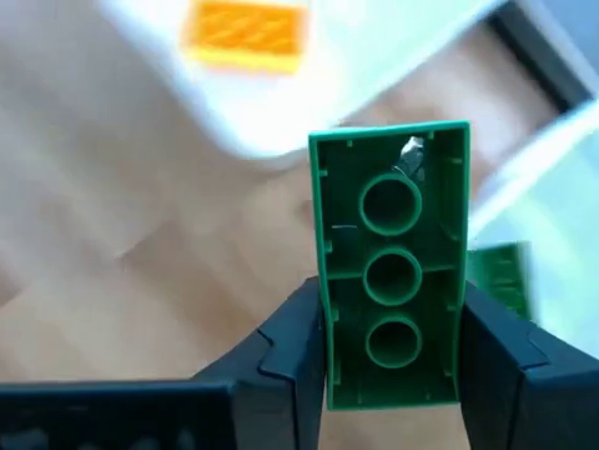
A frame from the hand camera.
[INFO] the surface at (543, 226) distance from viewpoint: 0.26 metres
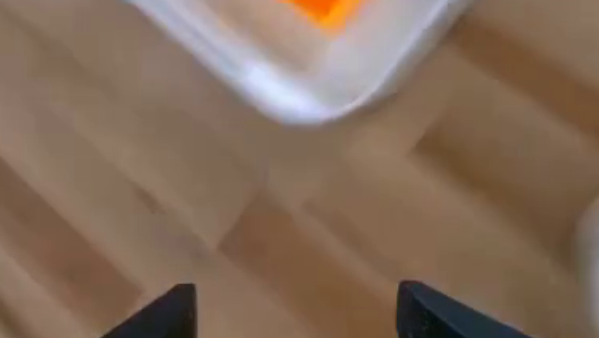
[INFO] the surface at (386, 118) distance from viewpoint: 0.23 metres
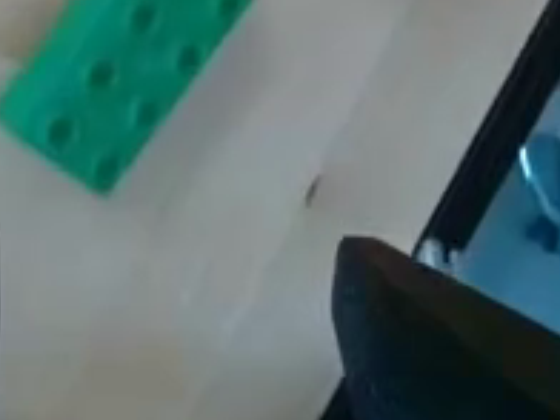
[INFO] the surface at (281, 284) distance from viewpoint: 0.29 metres
